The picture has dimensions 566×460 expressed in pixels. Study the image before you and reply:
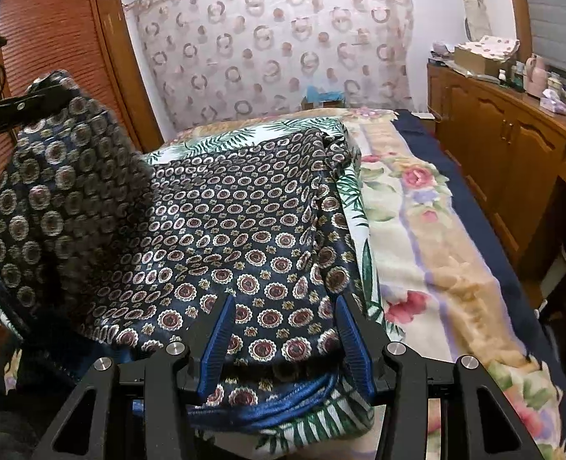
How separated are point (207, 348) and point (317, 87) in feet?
7.126

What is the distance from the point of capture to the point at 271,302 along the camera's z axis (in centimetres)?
15.5

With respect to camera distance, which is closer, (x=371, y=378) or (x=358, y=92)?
(x=371, y=378)

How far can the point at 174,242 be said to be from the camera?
22.3 cm

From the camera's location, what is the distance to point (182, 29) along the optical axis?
5.221ft

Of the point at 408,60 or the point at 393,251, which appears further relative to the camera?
the point at 408,60

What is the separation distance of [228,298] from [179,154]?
43.2cm

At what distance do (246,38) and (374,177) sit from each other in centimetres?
173.8

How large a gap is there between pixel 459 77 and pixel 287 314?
5.843 ft

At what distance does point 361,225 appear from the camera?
0.679ft

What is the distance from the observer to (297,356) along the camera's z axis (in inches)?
4.93

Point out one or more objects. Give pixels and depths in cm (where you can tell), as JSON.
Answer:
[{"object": "floral blanket", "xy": [425, 217], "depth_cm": 59.0}, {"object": "wooden wardrobe", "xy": [57, 41]}]

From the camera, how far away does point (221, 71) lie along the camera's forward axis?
1860 millimetres

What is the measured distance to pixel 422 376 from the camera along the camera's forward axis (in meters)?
0.059

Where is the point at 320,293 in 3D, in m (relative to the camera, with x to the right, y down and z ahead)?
(0.023, 0.038, 0.151)

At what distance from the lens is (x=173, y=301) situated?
6.38 inches

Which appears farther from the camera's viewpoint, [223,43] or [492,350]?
[223,43]

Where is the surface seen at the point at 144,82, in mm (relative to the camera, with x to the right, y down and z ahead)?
(-1278, -1363, 1853)
